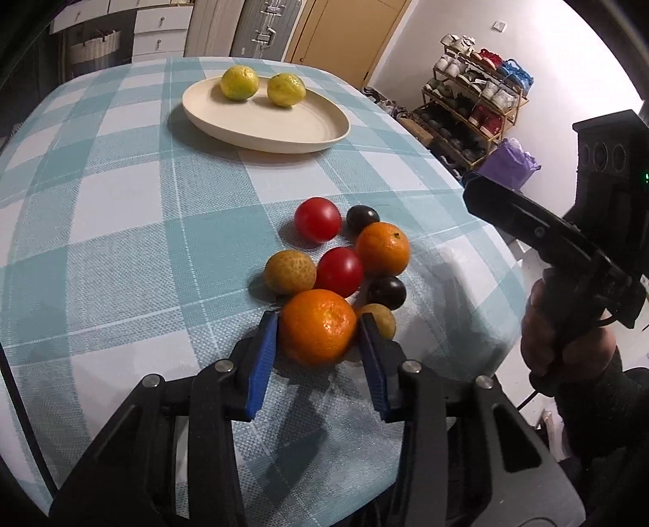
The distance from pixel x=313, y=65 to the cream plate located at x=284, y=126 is 259.9 cm.
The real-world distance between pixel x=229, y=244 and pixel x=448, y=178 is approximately 42.9 cm.
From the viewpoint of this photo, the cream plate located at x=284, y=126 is 29.5 cm away.
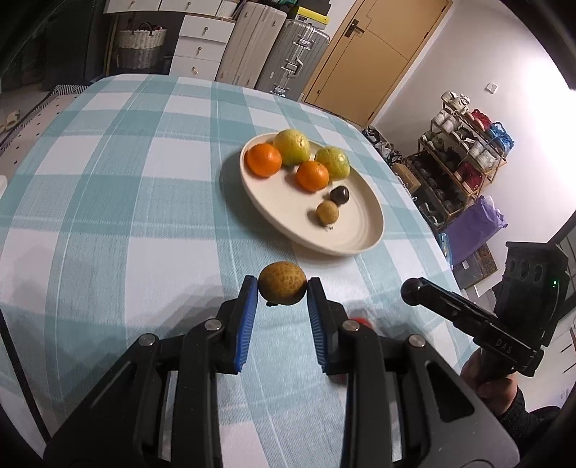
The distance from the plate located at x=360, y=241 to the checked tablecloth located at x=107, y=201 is 31.8 cm.
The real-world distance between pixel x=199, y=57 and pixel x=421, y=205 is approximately 232.0 cm.
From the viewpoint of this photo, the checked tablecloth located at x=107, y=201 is 18.0 cm away.
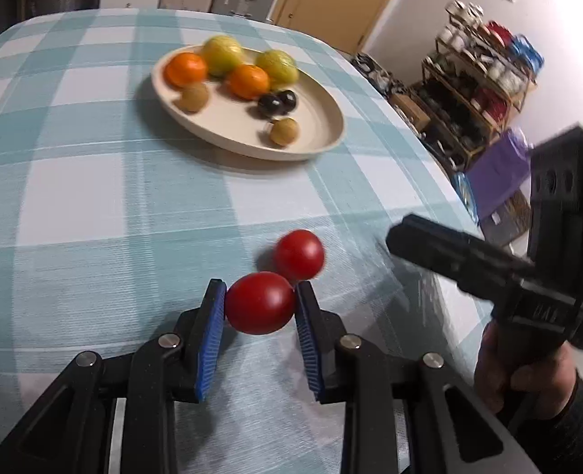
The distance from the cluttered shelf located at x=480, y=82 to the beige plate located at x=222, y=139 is 206.4 cm.
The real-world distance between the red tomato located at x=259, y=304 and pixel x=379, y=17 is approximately 321.0 cm.
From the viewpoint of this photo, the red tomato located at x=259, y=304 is 11.6 cm away.
